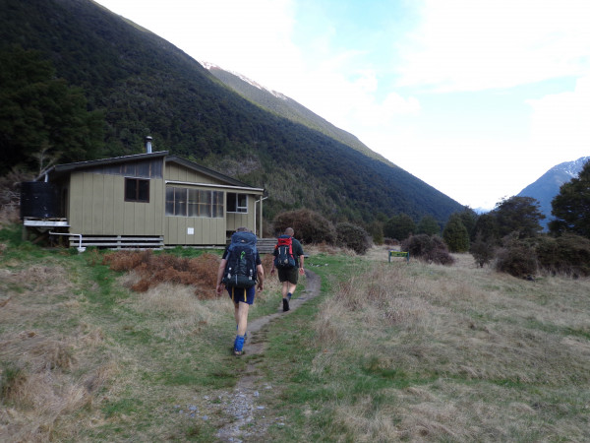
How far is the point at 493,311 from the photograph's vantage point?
28.9 feet

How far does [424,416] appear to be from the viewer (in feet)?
10.3

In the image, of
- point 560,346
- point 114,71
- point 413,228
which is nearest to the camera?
point 560,346

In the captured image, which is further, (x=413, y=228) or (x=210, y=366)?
(x=413, y=228)

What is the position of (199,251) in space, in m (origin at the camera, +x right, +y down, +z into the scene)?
(-4.36, 1.37, 16.38)

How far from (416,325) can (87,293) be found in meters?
7.56

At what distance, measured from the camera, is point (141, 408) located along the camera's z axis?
3477mm

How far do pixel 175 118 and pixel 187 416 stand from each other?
71.4m

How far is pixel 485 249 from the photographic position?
2200cm

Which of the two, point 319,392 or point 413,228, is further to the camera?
point 413,228

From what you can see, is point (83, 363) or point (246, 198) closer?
point (83, 363)

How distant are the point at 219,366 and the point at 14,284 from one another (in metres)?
6.41

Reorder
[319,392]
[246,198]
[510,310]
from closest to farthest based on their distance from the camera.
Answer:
[319,392]
[510,310]
[246,198]

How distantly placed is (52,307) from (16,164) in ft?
67.0

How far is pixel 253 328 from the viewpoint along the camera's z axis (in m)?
6.74

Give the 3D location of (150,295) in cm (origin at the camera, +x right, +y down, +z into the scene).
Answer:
(-320, 165, 800)

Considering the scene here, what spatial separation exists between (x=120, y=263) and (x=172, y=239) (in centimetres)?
612

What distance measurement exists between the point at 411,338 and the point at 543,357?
6.27ft

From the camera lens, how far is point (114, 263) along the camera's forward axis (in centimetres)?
1123

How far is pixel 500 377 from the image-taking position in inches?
187

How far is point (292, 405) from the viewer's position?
3.59m

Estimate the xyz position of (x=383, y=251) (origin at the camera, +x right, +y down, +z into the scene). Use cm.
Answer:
(757, 258, 3092)

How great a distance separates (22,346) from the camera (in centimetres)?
438
